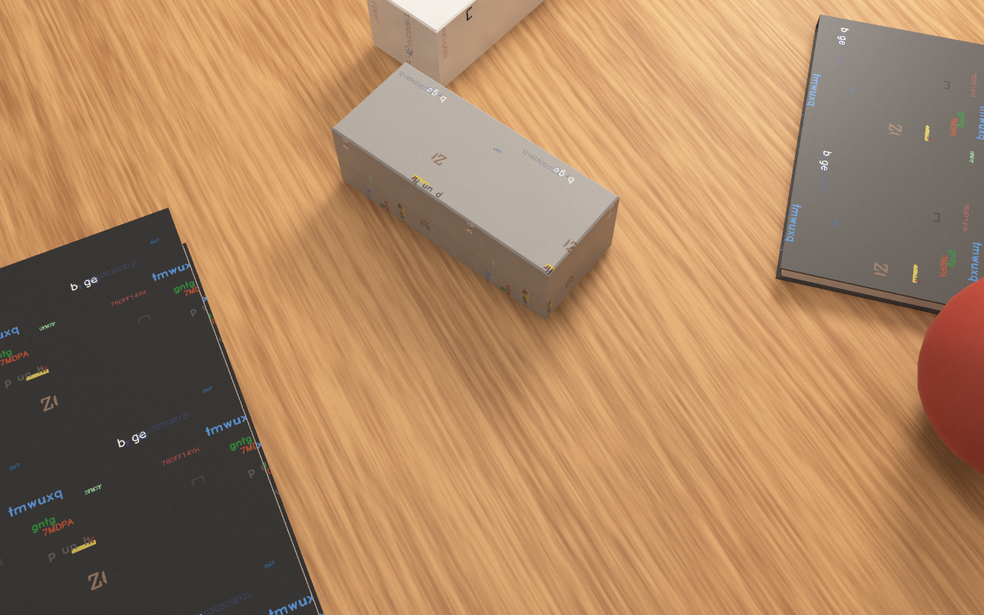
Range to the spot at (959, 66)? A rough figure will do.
48 centimetres.

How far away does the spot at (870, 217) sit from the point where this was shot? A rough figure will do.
44 centimetres.

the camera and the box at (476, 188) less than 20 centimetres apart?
No.

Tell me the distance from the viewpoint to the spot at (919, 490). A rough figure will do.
39 centimetres.

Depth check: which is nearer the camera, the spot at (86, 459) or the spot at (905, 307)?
The spot at (86, 459).

